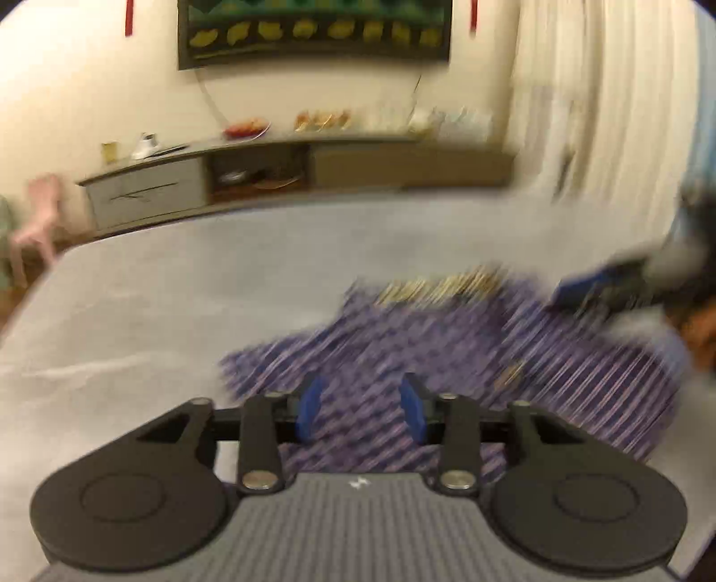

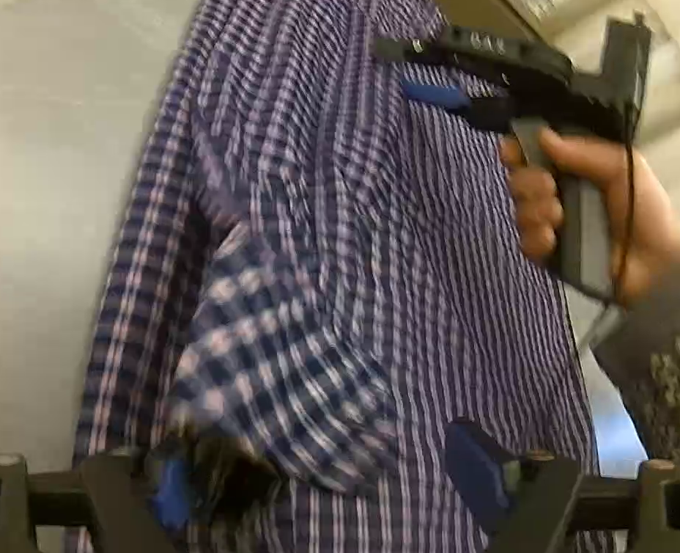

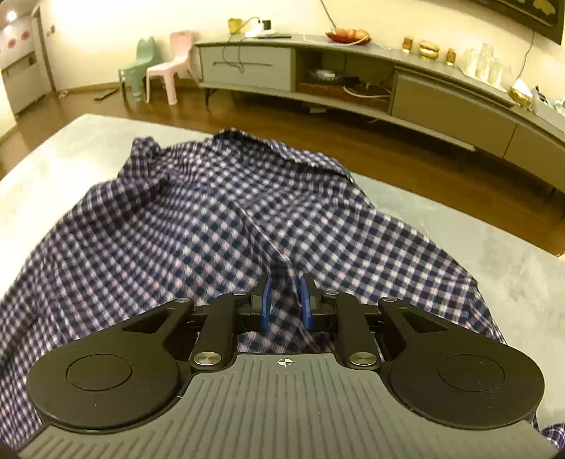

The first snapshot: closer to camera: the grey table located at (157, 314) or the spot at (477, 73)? That's the grey table located at (157, 314).
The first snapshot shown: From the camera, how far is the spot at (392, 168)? I'd say 146 centimeters.
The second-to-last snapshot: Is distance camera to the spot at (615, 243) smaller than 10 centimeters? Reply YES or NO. NO
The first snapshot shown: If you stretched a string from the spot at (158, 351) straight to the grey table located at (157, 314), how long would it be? 7 centimeters or so.
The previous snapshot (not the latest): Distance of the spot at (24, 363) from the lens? I'd say 14 centimeters.
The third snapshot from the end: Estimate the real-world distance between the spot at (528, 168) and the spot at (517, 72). Around 57 centimeters, point to point.
